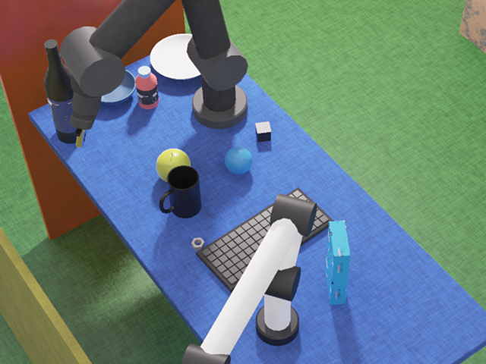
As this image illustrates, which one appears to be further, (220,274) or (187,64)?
(187,64)

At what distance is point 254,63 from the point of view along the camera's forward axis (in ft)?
11.735

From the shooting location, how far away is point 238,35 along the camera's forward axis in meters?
3.676

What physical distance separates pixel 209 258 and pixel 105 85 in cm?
44.8

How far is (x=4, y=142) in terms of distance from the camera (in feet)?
11.026

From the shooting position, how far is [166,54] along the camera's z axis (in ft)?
8.568

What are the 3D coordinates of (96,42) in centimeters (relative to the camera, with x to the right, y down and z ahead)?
(-31.8, -30.4, 211.5)

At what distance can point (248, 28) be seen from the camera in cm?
369.8

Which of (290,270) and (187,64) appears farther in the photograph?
(187,64)

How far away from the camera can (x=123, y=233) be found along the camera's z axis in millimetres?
2250

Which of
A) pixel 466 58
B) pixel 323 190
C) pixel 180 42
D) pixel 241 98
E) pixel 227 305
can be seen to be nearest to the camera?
pixel 227 305

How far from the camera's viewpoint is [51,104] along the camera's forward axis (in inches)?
91.91

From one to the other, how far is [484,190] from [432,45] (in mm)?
702

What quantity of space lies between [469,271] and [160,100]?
3.685 ft

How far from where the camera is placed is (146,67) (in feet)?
7.989

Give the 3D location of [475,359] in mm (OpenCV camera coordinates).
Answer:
(665, 509, 2781)

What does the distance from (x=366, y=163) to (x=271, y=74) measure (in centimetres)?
53.1
